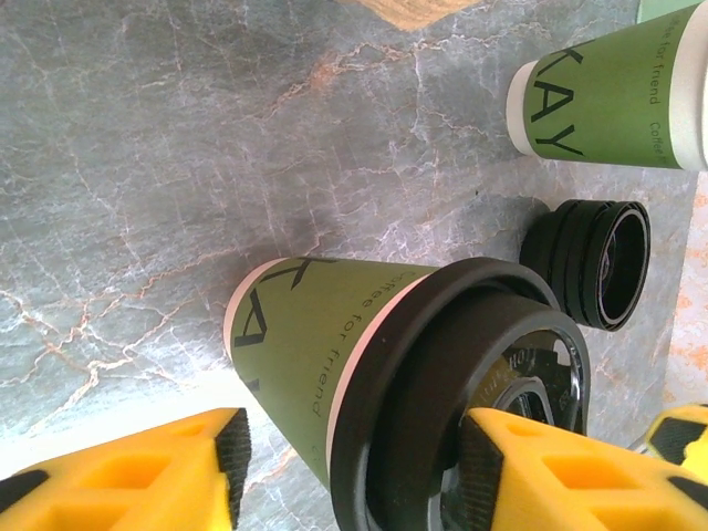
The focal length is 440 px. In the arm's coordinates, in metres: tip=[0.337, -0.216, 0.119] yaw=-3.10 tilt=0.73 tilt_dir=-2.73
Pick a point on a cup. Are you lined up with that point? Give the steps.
Cup: at (362, 356)
Going straight down, the gripper lands at: (354, 427)
Error right in the picture ≈ 0.007 m
Error up in the picture ≈ 0.014 m
Picture right, in the arm's axes = (cos(yaw), sin(yaw)) = (cos(-3.10), sin(-3.10)) = (-0.999, -0.042)
Picture up, in the arm's axes = (-sin(yaw), cos(yaw)) = (0.042, -0.999)
Move = error right × picture right + error up × picture up = 0.007 × (-0.999, -0.042) + 0.014 × (0.042, -0.999) = (-0.006, -0.014) m
New position = tip + move = (0.337, -0.216) + (-0.006, -0.014) = (0.331, -0.230) m
Distance to move = √((-0.006)² + (-0.014)²) = 0.015 m
Lined up (within 0.02 m)? 0.015 < 0.02, so yes
